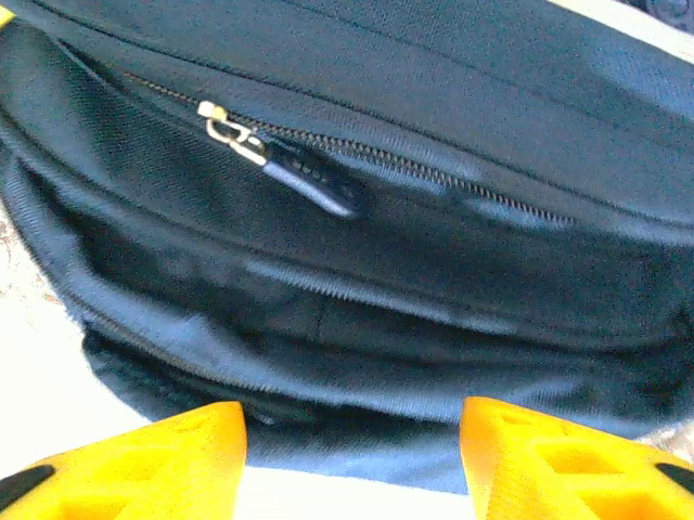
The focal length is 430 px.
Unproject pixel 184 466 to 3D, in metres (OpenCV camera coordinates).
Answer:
(-0.025, 0.032, 0.065)

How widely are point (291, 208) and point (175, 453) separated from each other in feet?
0.26

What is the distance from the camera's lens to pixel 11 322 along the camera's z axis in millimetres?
227

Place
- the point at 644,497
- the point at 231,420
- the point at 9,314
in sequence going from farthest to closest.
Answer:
1. the point at 9,314
2. the point at 231,420
3. the point at 644,497

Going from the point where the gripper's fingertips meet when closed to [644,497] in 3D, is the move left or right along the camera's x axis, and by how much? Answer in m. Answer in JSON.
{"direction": "right", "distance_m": 0.040}

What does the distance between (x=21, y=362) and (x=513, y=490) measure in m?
0.25

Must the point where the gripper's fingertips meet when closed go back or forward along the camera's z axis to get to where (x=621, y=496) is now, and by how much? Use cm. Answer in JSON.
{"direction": "back", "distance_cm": 3.5}

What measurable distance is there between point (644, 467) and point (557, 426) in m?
0.01

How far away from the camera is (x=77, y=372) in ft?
0.71

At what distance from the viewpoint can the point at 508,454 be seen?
0.223 ft

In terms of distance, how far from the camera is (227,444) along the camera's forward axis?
8.2cm

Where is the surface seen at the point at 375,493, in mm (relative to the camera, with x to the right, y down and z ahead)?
(12, 102, 184)

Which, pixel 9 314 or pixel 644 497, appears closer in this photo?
pixel 644 497

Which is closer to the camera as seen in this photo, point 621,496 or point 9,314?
point 621,496

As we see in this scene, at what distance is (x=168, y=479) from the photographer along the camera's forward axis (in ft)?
0.20

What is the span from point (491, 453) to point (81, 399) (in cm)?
21.5

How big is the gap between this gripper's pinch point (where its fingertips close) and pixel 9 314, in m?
0.23

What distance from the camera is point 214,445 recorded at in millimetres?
76

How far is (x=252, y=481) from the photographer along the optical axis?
19.4 cm

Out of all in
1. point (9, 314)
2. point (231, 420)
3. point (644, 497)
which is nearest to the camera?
point (644, 497)

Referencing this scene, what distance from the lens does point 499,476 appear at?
0.235 feet

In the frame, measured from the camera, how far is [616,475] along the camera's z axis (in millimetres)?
60

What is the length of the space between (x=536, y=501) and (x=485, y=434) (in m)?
0.02

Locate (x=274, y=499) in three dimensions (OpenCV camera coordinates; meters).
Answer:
(-0.034, 0.109, 0.191)

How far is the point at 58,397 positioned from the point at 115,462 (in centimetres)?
18.6

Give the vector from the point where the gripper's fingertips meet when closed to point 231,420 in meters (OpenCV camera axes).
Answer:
(-0.025, -0.003, -0.008)
